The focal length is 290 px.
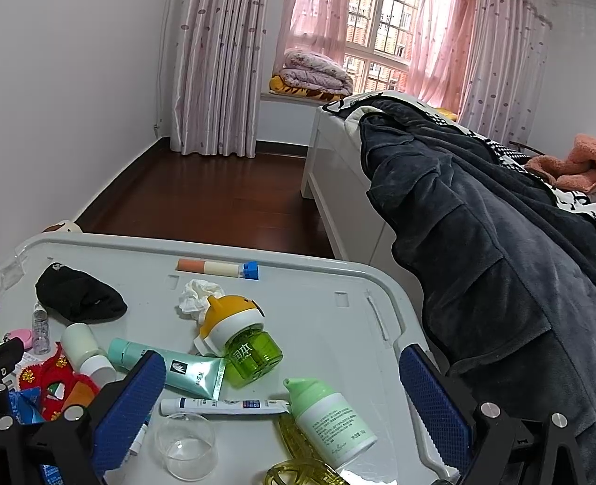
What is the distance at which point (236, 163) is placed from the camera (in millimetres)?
1797

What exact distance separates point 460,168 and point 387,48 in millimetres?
2422

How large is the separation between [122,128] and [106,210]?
42.7 centimetres

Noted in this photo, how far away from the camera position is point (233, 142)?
5.885 ft

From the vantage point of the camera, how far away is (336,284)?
1.289 feet

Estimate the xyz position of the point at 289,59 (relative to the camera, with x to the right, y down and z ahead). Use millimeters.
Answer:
(-41, -1236, 1651)

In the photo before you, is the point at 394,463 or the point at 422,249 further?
the point at 422,249

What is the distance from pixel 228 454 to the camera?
0.614 feet

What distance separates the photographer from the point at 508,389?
201 mm

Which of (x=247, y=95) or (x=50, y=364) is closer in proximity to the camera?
(x=50, y=364)

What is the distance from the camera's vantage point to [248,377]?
245mm

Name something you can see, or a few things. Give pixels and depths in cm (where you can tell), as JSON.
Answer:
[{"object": "white-and-green bottle", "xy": [333, 423], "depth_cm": 18.8}, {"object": "dark coat", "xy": [489, 251], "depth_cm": 28.7}, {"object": "orange-capped green bottle", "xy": [242, 335], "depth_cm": 25.6}, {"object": "clear cup", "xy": [185, 445]}, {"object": "yellow-green hair clip", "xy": [306, 470], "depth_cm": 17.5}]

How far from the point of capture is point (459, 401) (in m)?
0.066

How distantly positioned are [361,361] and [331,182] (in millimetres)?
801

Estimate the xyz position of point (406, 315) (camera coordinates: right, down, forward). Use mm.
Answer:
(146, 93, 355)

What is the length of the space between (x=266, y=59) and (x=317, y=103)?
0.463 m

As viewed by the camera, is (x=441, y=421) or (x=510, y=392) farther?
(x=510, y=392)

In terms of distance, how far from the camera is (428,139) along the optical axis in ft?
1.982
